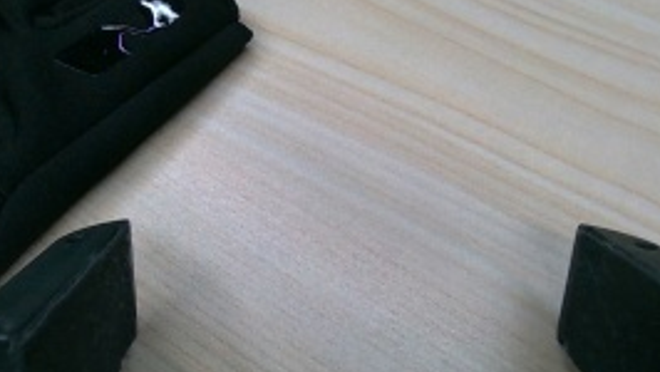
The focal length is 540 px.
Input: Determine the additional camera distance of the surface at [98, 21] over the surface at [155, 353]. Roughly is fine.
Output: 3 centimetres.
Input: Now find how far the surface at [532, 60] is from the surface at [306, 112]. Roughly is fine.
Output: 6 centimetres.
Input: Which is the more faraway one, the surface at [291, 301] or the surface at [532, 60]?
Output: The surface at [532, 60].
Input: So how far away from us is the surface at [306, 112] in this picture? Roughly is fine.
Output: 13 centimetres.
